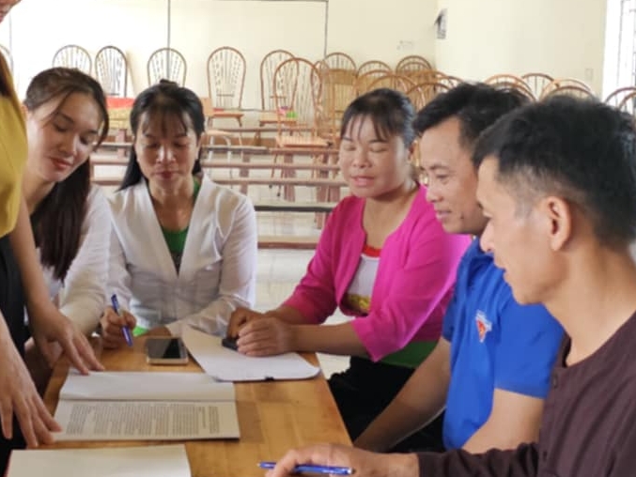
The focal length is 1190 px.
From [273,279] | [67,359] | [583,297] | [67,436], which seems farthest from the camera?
[273,279]

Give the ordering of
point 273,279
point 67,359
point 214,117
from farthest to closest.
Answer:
1. point 214,117
2. point 273,279
3. point 67,359

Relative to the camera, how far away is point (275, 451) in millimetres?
1493

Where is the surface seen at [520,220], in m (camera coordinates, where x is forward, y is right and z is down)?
(1.18, 0.19, -0.02)

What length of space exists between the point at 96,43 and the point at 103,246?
7119 millimetres

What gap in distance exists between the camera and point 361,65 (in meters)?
9.23

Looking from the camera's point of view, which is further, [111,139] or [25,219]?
[111,139]

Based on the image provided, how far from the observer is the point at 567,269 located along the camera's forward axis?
46.4 inches

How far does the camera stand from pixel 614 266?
118 centimetres

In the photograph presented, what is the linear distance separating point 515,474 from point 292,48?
8.18 meters

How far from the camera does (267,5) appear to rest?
30.7 ft

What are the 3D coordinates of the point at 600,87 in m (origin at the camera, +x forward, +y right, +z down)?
(6.38, 1.46, -0.79)

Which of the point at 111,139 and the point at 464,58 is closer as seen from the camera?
the point at 111,139

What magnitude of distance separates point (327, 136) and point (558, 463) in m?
6.04

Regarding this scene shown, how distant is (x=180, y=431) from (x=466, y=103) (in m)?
0.66

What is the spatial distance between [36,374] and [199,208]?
1.69ft

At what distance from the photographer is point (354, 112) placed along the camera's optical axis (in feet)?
7.55

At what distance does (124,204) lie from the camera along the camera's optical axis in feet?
7.94

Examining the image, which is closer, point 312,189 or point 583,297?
point 583,297

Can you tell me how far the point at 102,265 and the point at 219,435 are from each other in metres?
0.87

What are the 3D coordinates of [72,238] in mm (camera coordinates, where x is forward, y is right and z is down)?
(2303, -480, 2)

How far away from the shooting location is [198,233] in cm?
243

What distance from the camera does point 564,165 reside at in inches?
45.4
